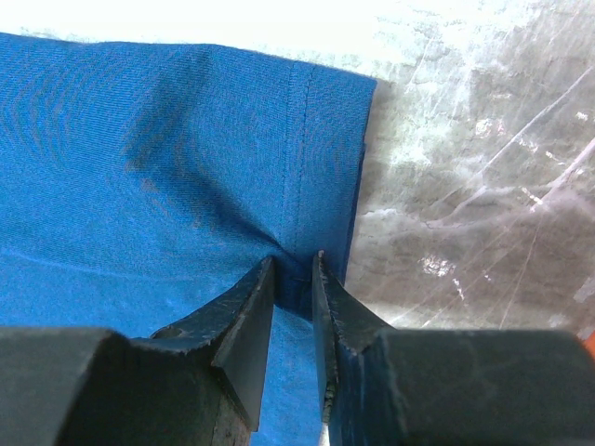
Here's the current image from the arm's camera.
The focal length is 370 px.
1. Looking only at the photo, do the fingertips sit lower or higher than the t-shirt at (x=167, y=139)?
lower
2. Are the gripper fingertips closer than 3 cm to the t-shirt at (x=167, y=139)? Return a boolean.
false
